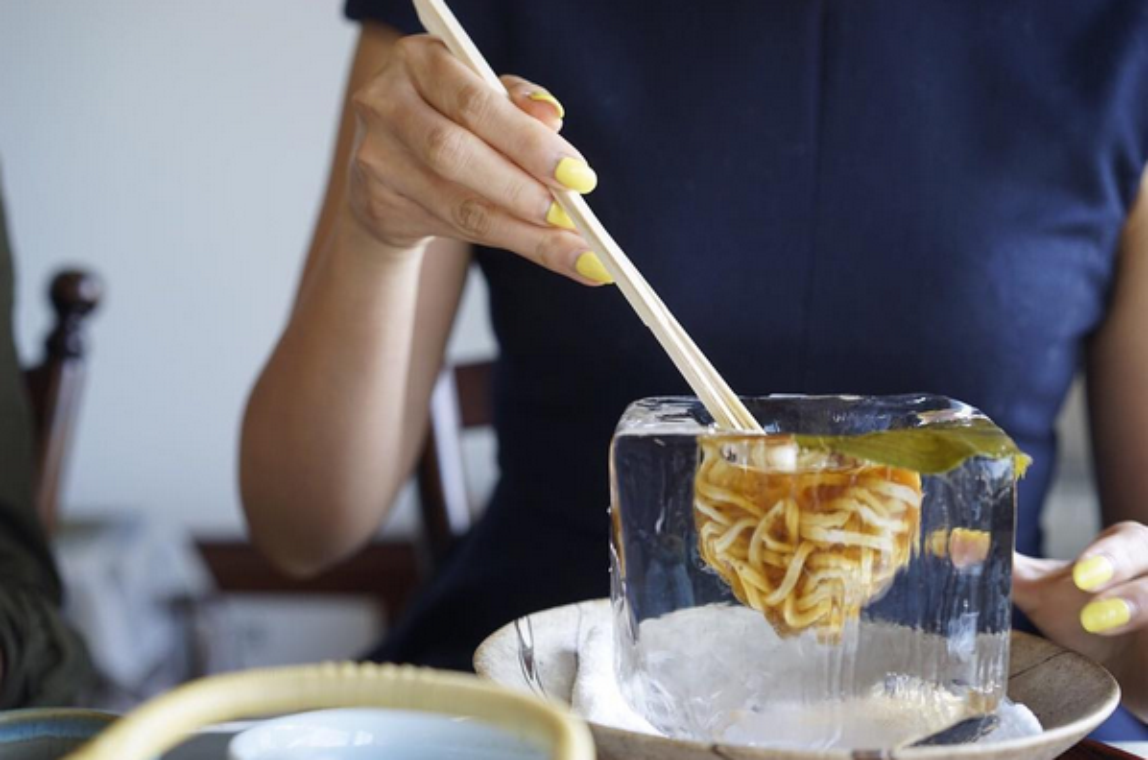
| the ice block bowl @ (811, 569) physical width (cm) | 15.0 |
